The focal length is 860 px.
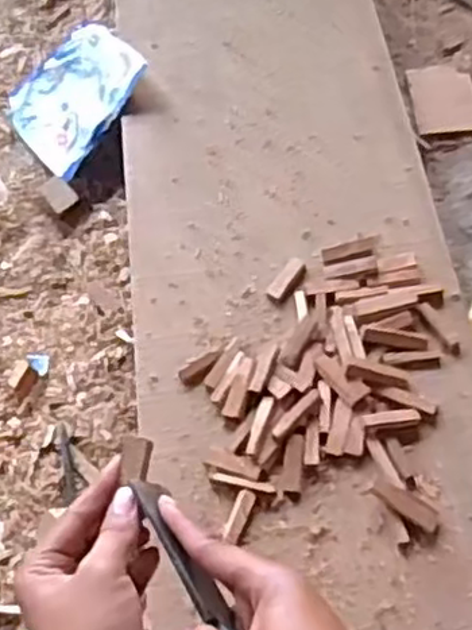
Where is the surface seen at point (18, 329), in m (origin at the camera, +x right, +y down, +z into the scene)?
(-0.217, 0.015, 0.838)

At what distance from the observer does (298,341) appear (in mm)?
734

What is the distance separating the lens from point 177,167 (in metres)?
0.846

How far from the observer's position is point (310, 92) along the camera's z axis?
88.3 cm

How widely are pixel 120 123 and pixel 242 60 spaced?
0.148 metres

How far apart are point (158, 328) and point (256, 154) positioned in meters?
0.210

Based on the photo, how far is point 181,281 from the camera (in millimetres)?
781

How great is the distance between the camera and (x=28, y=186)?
92.8cm

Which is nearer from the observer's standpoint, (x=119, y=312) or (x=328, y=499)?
(x=328, y=499)

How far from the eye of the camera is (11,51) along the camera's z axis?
1040 millimetres

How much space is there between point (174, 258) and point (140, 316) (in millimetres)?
67

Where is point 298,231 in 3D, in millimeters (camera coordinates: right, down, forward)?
(54, -75, 798)

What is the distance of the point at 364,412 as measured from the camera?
697 mm

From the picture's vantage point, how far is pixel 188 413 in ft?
2.334

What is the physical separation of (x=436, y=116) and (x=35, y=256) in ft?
1.428

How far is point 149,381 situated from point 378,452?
0.634ft

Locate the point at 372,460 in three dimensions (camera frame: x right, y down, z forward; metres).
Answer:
(0.102, 0.111, 0.679)

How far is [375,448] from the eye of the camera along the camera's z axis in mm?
683

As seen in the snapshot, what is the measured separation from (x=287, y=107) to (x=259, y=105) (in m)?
0.028
